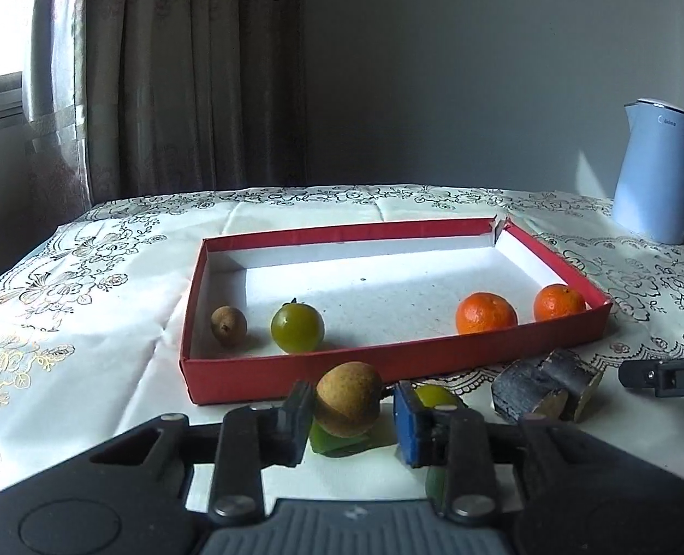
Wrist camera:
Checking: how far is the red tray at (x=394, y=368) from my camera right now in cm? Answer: 23.5
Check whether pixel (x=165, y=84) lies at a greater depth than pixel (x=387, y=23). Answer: No
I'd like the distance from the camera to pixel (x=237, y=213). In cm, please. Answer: 53.5
